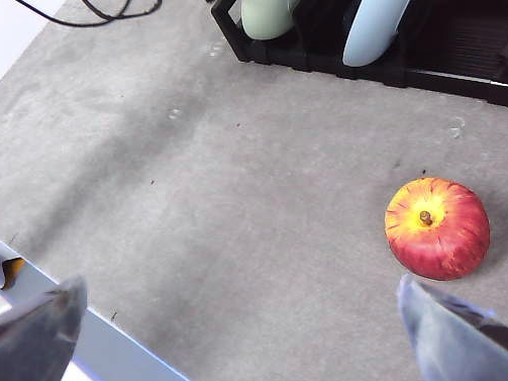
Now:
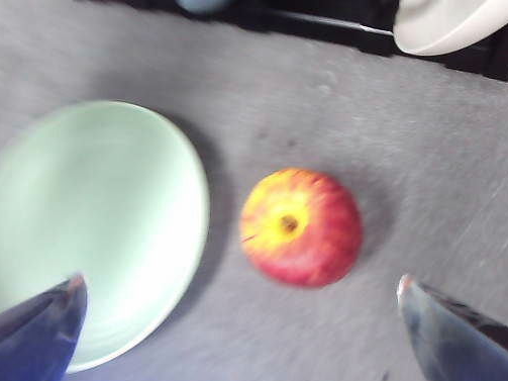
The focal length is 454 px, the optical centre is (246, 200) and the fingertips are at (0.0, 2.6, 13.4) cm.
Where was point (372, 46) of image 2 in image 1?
[498, 99]
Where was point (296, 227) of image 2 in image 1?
[433, 220]
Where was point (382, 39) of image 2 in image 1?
out of view
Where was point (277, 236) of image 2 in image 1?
[416, 226]
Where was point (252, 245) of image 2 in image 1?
[395, 231]
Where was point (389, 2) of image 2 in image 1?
out of view
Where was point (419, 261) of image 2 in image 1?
out of view
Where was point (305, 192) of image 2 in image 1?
[442, 193]
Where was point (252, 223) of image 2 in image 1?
[396, 215]
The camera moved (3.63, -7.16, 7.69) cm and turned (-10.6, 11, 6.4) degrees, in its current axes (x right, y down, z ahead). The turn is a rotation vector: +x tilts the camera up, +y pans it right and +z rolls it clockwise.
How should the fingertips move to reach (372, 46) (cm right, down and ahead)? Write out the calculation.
Match in image 1: (498, 99)
Lens distortion: small
With the camera's turn undone = (498, 99) rotated by (10.6, -11, -6.4) degrees = (389, -5)
Disparity in y = -5 − 46 = -51 px
Pixels from centre = -5 − 200 = -205 px
Depth = (focal length × move down − pixels from centre × move ahead) ÷ disparity = (454 × (-7.16) − (-205) × 7.69) ÷ (-51) = (-3250.64 − (-1576.45)) ÷ (-51) = -1674.19 ÷ (-51) = 32.8 cm
Right of the camera = (x − centre x) × depth ÷ focal length = (372 − 246) × 32.8 ÷ 454 = 9.1 cm
Down from the camera = (y − centre y) × depth ÷ focal length = (46 − 200) × 32.8 ÷ 454 = -11.1 cm
From the fingertips = (right, down, depth) − fingertips = (9.1, -11.1, 32.8) − (0.0, 2.6, 13.4) = (9.1, -13.7, 19.4) cm
Between the fingers? no
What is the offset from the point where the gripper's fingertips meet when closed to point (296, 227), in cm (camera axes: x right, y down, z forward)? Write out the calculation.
Match in image 1: (433, 220)
Lens distortion: small
With the camera's turn undone = (433, 220) rotated by (10.6, -11, -6.4) degrees = (335, 121)
Disparity in y = 121 − 227 = -106 px
Pixels from centre = 121 − 200 = -79 px
Depth = (focal length × move down − pixels from centre × move ahead) ÷ disparity = (454 × (-7.16) − (-79) × 7.69) ÷ (-106) = (-3250.64 − (-607.51)) ÷ (-106) = -2643.13 ÷ (-106) = 24.9 cm
Right of the camera = (x − centre x) × depth ÷ focal length = (296 − 246) × 24.9 ÷ 454 = 2.7 cm
Down from the camera = (y − centre y) × depth ÷ focal length = (227 − 200) × 24.9 ÷ 454 = 1.5 cm
From the fingertips = (right, down, depth) − fingertips = (2.7, 1.5, 24.9) − (0.0, 2.6, 13.4) = (2.7, -1.1, 11.5) cm
Between the fingers? no
